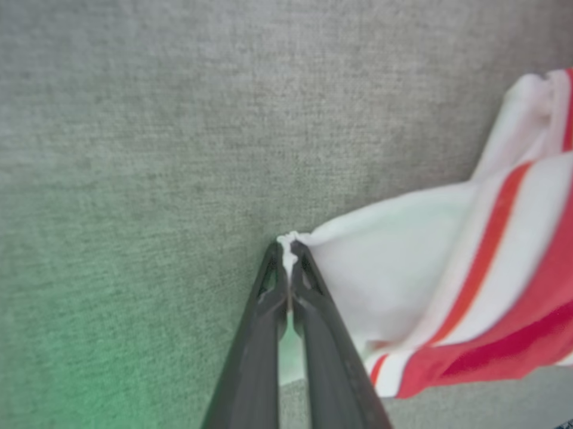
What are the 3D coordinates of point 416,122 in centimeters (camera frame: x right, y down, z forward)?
(3.8, -2.7, 8.5)

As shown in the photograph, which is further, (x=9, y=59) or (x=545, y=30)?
(x=545, y=30)

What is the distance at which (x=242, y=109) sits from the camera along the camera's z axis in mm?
74

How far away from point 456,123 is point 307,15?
0.180 ft

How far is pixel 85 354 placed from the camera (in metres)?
0.079

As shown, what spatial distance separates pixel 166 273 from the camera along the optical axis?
0.257 ft

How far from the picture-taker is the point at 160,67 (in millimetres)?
69

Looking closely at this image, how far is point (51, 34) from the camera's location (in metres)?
0.064

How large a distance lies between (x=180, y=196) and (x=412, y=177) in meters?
0.067

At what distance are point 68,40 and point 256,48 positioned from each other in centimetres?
4.3

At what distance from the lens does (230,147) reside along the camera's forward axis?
0.075 meters

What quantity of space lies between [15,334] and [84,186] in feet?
0.141

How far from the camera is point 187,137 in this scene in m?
0.073

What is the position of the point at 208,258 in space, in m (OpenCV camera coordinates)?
(-0.021, 0.012, 0.080)

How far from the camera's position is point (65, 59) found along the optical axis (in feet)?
0.213

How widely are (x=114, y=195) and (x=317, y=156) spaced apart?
5.3 centimetres

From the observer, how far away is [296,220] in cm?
8.4

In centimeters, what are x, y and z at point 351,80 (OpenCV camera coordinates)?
(1.8, -3.6, 7.8)
